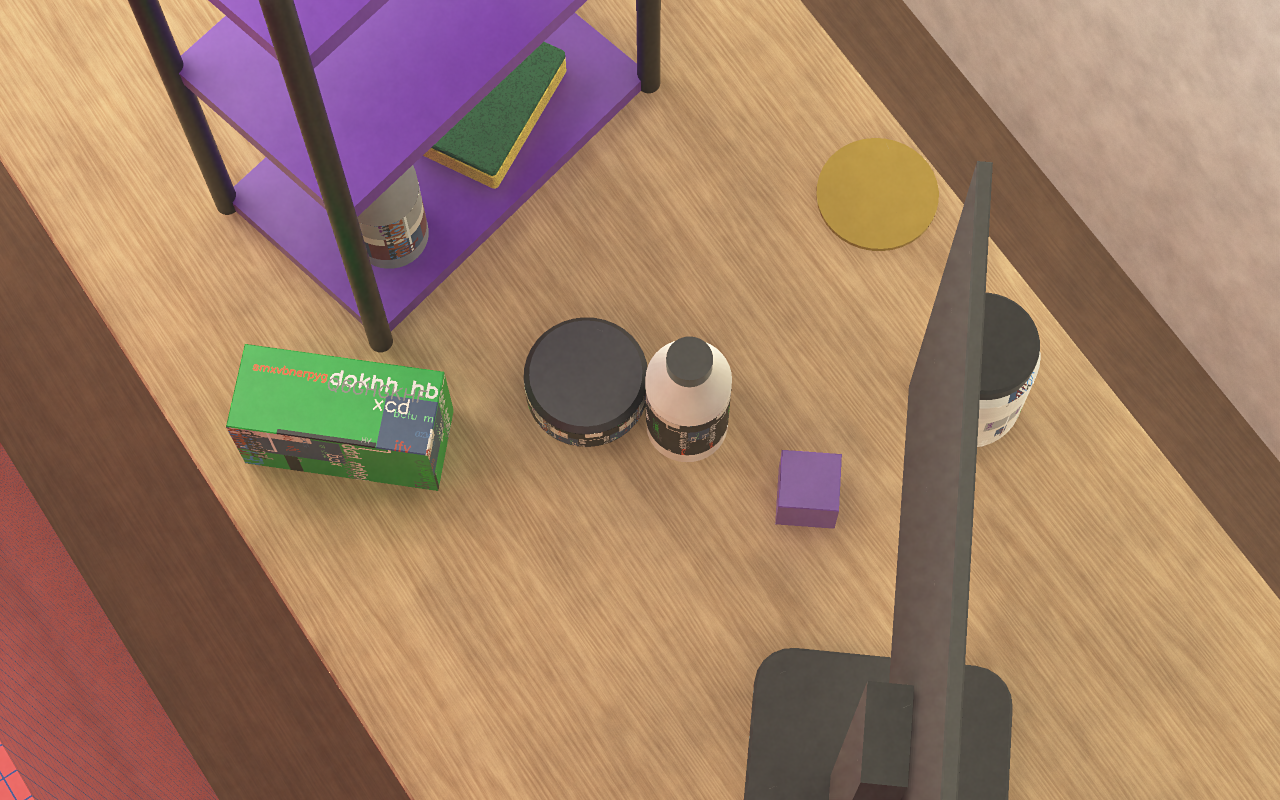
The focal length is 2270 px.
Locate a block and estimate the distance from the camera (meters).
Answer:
[808, 489], 1.504 meters

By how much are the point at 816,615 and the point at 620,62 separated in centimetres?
43.0

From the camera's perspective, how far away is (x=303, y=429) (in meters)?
1.482

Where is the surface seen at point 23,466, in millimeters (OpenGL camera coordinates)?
(-600, -65, -2206)

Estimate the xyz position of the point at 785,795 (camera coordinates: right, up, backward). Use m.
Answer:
(0.094, -0.256, -1.465)

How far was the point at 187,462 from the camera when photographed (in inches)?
86.87

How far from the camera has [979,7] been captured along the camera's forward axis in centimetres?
222.2

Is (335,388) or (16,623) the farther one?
(335,388)

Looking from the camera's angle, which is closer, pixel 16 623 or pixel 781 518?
pixel 16 623

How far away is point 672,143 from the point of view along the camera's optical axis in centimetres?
163.7

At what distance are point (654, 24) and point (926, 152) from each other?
810 millimetres

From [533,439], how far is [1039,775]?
0.407 m

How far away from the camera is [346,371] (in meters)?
1.496

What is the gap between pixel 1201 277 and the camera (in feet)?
6.974

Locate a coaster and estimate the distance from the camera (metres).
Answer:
(877, 194), 1.617 metres

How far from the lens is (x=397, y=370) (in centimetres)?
149.6

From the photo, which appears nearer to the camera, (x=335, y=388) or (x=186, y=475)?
(x=335, y=388)

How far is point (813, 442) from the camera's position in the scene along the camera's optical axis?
5.111 ft

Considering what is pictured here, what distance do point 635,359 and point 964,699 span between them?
31.6 centimetres
